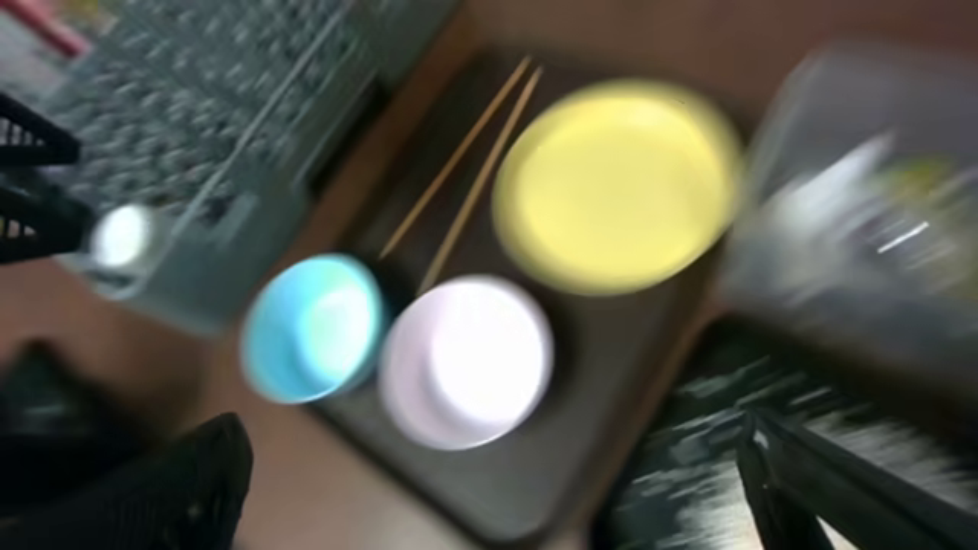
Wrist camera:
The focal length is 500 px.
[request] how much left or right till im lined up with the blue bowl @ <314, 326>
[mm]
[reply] 157 millimeters to the left.
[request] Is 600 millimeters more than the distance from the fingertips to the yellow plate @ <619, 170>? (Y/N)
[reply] Y.
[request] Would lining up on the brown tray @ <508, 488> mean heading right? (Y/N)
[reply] Y.
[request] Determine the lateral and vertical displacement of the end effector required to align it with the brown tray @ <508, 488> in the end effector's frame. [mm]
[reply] 16 millimeters to the right and 217 millimeters down.
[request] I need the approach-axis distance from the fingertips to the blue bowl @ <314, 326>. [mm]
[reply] 315 millimeters.
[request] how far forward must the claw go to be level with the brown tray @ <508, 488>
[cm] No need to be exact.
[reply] 19 centimeters.
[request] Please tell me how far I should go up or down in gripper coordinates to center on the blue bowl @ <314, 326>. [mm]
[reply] 159 millimeters down.
